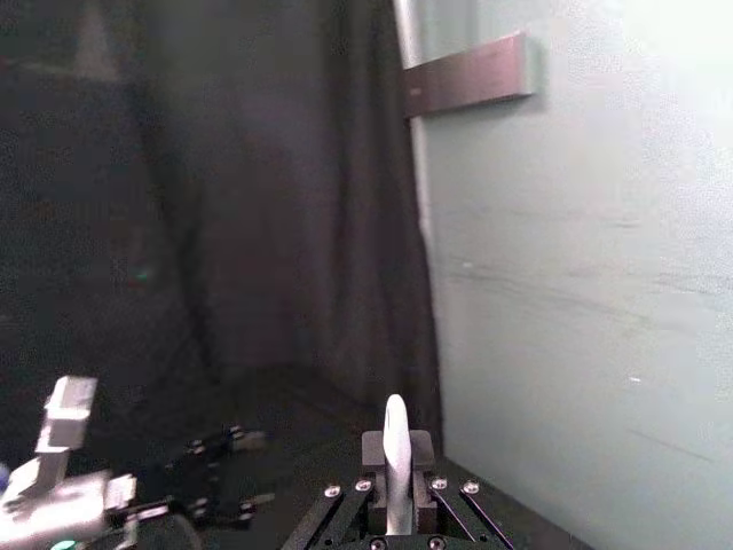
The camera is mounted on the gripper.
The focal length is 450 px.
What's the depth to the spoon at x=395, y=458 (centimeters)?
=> About 14.3 centimeters.
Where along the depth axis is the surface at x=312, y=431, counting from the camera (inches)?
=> It's 28.4 inches away.
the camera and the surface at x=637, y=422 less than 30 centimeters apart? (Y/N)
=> N
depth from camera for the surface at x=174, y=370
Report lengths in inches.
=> It's about 34.9 inches away.
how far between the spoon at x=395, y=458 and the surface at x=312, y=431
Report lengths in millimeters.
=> Approximately 617 millimeters.
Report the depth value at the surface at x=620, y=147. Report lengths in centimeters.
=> About 62.9 centimeters.
